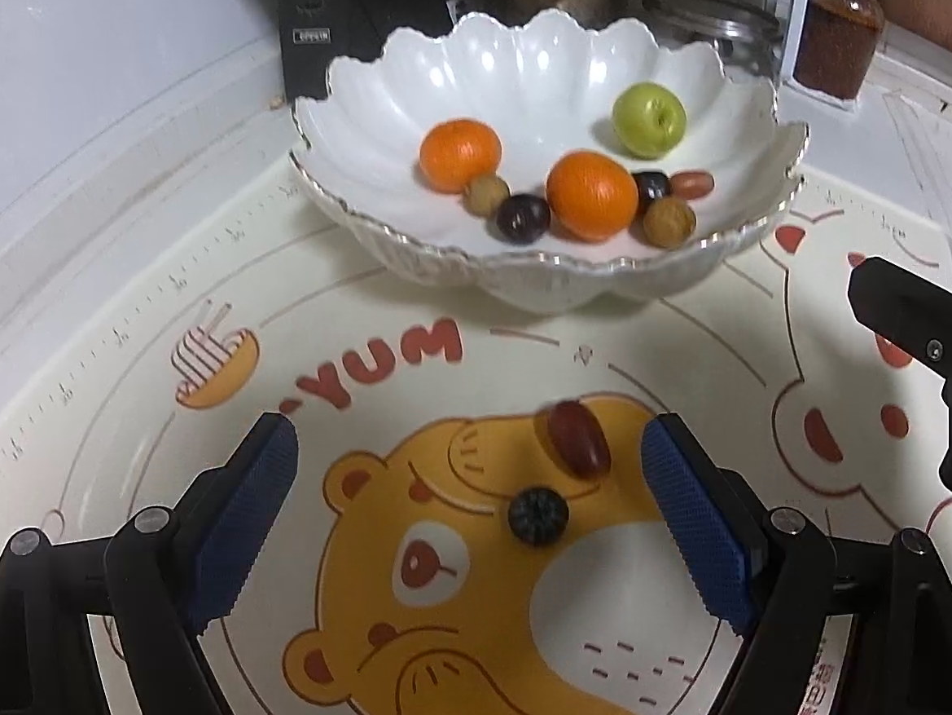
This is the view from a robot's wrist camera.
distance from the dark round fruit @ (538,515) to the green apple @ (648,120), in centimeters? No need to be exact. 23 centimeters
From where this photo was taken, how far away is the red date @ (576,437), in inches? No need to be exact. 7 inches
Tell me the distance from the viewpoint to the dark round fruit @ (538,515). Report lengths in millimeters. 156 millimeters
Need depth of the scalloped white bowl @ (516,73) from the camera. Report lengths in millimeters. 356 millimeters
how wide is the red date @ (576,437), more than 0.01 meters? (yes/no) yes
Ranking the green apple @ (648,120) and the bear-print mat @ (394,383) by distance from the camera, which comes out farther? the green apple
